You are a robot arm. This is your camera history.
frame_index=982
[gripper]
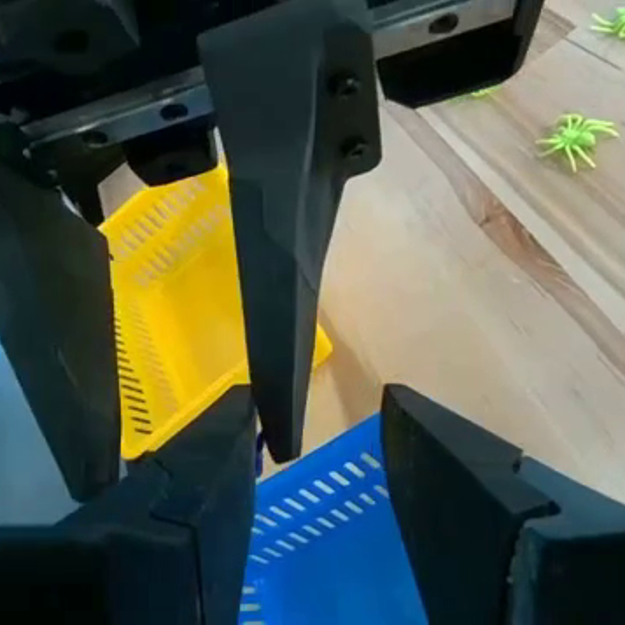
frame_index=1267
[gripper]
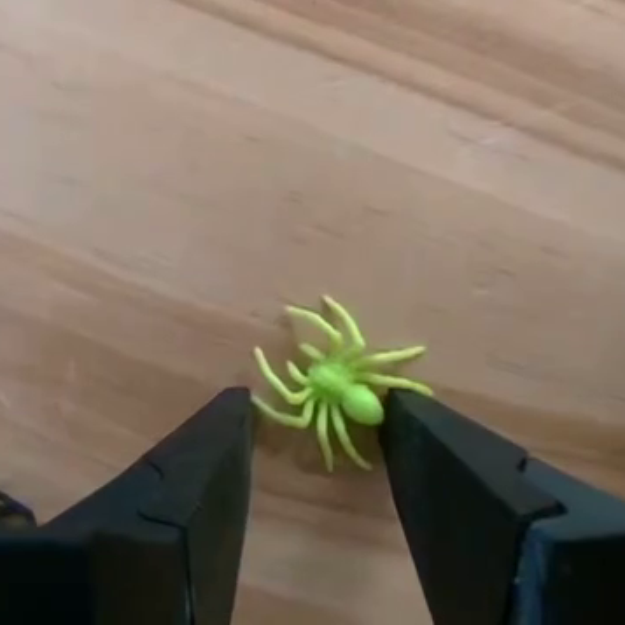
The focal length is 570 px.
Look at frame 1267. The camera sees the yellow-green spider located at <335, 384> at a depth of 10.5 cm.
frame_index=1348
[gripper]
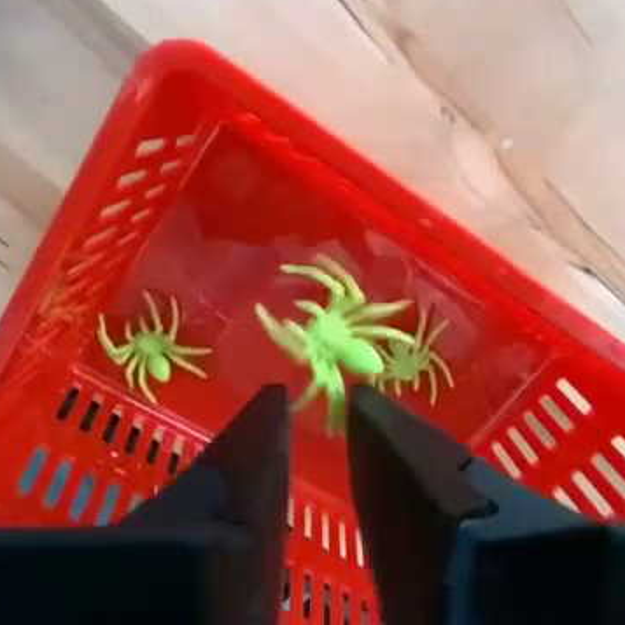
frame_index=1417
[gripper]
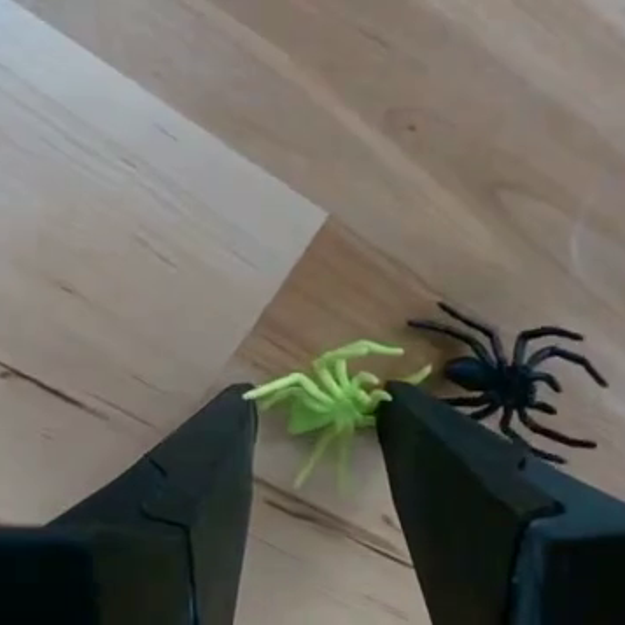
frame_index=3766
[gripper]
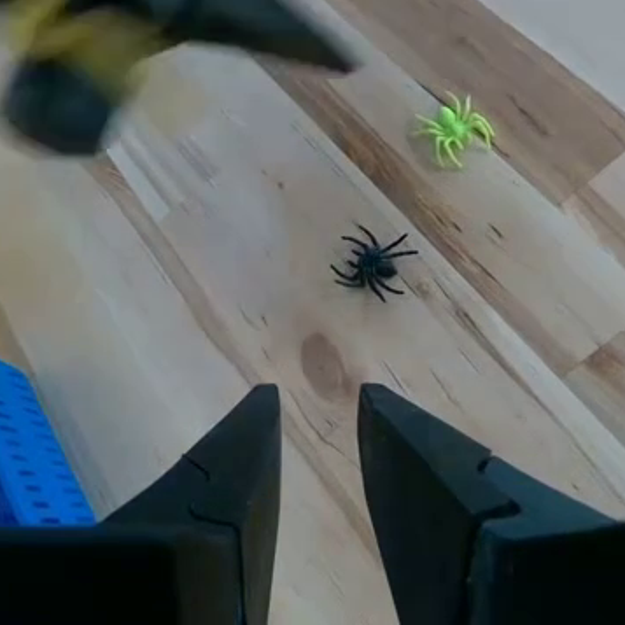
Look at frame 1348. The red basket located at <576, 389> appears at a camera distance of 16.5 cm.
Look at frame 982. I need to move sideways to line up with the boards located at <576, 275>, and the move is 12.2 cm to the right.
